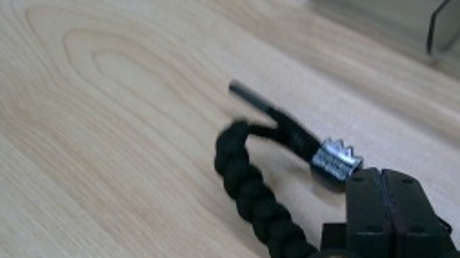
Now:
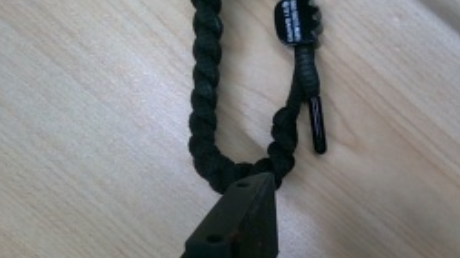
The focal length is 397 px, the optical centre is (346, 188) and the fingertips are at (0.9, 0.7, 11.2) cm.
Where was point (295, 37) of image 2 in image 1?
[341, 177]
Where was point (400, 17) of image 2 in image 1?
[428, 154]
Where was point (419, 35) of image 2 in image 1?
[448, 168]
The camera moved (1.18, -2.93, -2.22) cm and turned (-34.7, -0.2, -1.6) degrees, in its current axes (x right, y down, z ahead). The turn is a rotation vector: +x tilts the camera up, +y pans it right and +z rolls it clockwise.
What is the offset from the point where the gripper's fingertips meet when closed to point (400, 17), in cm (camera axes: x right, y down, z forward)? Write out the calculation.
Same point in image 1: (428, 154)
Lens distortion: small
Without the rotation = (428, 154) rotated by (34.7, 0.2, 1.6) degrees = (459, -137)
Shift in y = -137 - 17 = -154 px
Pixels from centre = -137 - 188 = -325 px
Depth = (focal length · move down - pixels from centre · move ahead) / shift = (397 · (-2.93) - (-325) · (-2.22)) / (-154) = (-1163.21 - 721.5) / (-154) = -1884.71 / (-154) = 12.2 cm
Right of the camera = (x - centre x) · depth / focal length = (400 - 346) · 12.2 / 397 = 1.7 cm
Down from the camera = (y - centre y) · depth / focal length = (17 - 188) · 12.2 / 397 = -5.3 cm
Offset = (right, down, depth) - fingertips = (1.7, -5.3, 12.2) - (0.9, 0.7, 11.2) = (0.8, -6.0, 1.0) cm
Between the fingers? no
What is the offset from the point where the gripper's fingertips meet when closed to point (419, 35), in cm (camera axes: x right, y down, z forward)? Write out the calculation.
Same point in image 1: (448, 168)
Lens distortion: small
Without the rotation = (448, 168) rotated by (34.7, 0.2, 1.6) degrees = (481, -113)
Shift in y = -113 - 35 = -148 px
Pixels from centre = -113 - 188 = -301 px
Depth = (focal length · move down - pixels from centre · move ahead) / shift = (397 · (-2.93) - (-301) · (-2.22)) / (-148) = (-1163.21 - 668.22) / (-148) = -1831.43 / (-148) = 12.4 cm
Right of the camera = (x - centre x) · depth / focal length = (419 - 346) · 12.4 / 397 = 2.3 cm
Down from the camera = (y - centre y) · depth / focal length = (35 - 188) · 12.4 / 397 = -4.8 cm
Offset = (right, down, depth) - fingertips = (2.3, -4.8, 12.4) - (0.9, 0.7, 11.2) = (1.4, -5.5, 1.2) cm
Between the fingers? no
